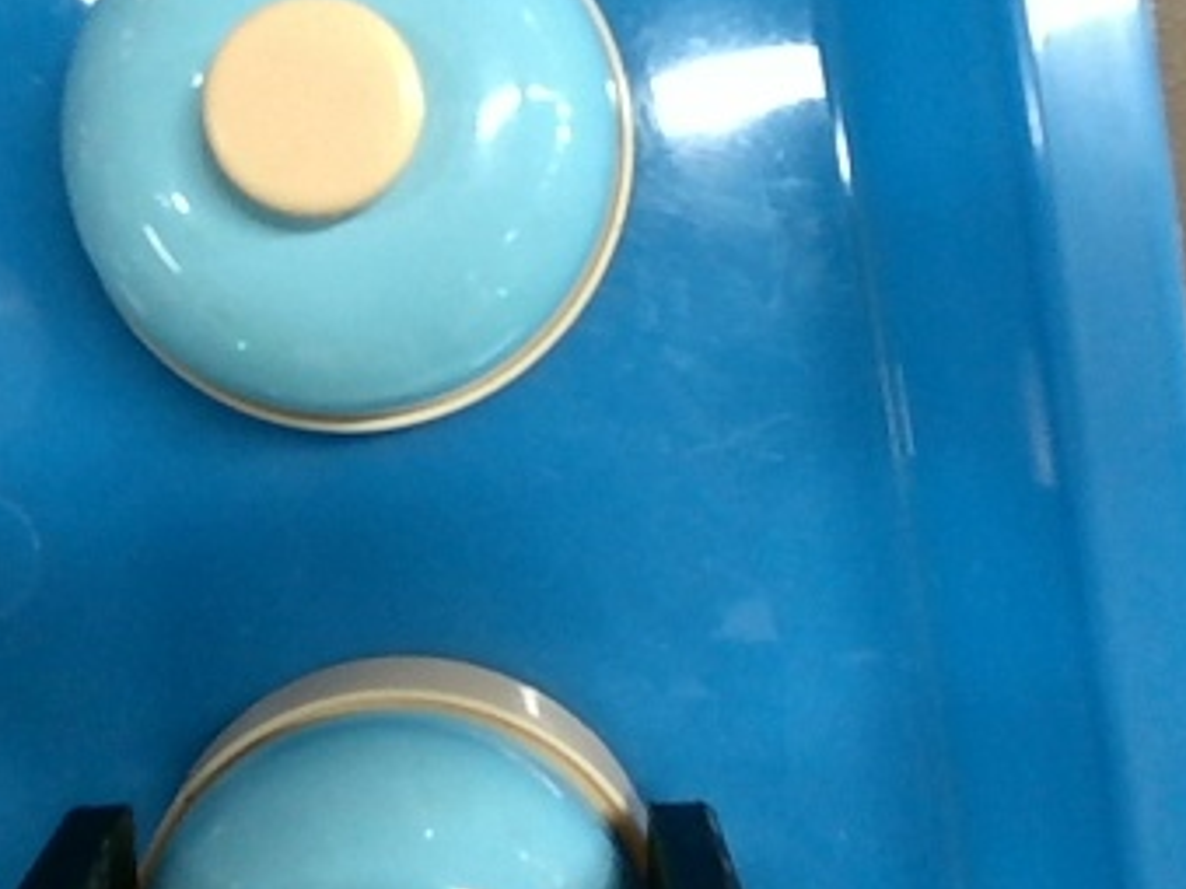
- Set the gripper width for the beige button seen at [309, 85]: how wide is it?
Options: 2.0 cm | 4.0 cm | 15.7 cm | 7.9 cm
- 2.0 cm
